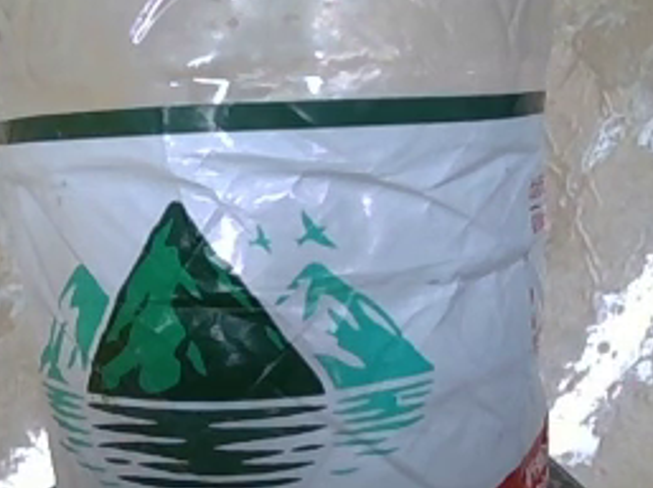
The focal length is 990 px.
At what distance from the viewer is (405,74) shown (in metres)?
0.08

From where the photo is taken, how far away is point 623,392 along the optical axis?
0.834ft

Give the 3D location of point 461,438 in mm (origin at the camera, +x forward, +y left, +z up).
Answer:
(88, -12, -17)

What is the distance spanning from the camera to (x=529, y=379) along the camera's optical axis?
0.318 feet

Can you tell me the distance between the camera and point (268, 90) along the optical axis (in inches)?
3.14

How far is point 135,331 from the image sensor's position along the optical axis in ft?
0.27

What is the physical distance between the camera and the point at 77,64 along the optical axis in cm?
8.5

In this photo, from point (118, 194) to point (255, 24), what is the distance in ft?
0.06

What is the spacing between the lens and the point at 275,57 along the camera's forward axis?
3.15 inches

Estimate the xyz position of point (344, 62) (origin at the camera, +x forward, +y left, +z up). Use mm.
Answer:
(80, -2, 14)

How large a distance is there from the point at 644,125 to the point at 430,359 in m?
0.20

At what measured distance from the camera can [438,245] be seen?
8.4cm

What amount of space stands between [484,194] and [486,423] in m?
0.02

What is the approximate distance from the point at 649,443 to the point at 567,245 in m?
0.06

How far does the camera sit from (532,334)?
97mm

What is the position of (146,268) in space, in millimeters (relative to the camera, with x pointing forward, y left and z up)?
(82, 15, -2)
